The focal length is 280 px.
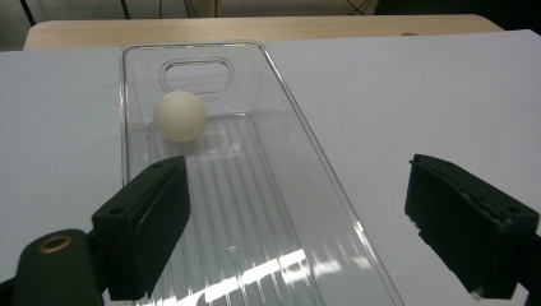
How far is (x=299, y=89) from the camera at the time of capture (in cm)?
30.0

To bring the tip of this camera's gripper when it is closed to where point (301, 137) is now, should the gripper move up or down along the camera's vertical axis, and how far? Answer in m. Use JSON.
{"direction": "up", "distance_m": 0.022}

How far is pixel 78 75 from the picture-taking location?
26.2 cm

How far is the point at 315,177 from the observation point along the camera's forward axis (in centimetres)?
23.2

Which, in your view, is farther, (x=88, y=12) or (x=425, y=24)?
(x=88, y=12)

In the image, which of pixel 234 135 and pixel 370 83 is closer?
pixel 234 135

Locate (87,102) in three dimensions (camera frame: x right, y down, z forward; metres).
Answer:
(-0.163, -0.045, 0.244)

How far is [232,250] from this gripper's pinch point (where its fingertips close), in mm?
98

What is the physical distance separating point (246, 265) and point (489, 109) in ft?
1.148

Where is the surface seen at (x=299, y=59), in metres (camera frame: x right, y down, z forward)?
(0.034, -0.114, 0.334)

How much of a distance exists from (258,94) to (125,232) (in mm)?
206

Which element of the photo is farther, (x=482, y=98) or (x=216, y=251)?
(x=482, y=98)

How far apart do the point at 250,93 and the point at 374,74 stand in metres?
0.180

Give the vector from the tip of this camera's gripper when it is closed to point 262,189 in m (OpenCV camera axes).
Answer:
(-0.016, 0.021, 0.103)

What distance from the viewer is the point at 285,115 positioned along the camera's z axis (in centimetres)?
27.0

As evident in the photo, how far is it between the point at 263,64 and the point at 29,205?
0.625ft

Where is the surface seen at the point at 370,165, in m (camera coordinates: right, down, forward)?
(0.090, 0.011, 0.250)

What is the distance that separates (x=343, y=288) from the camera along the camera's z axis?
0.180 metres

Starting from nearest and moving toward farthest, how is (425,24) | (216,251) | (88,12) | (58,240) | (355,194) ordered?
(58,240), (216,251), (355,194), (425,24), (88,12)

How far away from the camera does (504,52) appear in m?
0.445

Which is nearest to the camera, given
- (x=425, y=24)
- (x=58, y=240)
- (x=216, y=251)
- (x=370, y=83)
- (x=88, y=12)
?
(x=58, y=240)

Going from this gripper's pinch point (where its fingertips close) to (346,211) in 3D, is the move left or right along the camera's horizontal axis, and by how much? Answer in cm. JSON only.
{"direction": "right", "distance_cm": 4.9}

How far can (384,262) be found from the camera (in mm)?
197

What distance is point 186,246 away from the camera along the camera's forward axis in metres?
0.182

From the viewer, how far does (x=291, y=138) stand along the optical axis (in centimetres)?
25.5

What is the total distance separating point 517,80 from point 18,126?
0.588 metres
